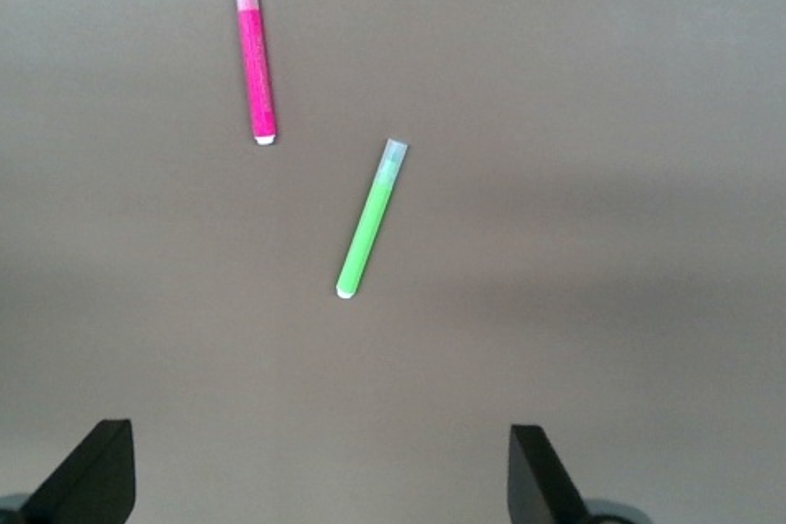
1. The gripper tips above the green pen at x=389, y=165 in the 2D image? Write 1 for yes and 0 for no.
0
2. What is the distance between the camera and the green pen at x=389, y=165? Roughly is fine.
0.49 m
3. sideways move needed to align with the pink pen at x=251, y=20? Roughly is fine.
left 0.07 m
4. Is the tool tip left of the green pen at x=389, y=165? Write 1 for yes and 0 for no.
1
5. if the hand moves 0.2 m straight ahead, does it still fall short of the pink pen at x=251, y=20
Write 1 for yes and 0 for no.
1
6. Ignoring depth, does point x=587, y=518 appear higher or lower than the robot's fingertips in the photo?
lower
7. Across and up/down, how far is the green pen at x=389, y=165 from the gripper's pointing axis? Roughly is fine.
right 0.03 m / up 0.05 m
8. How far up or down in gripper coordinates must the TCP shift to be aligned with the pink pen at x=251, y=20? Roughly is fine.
up 0.16 m
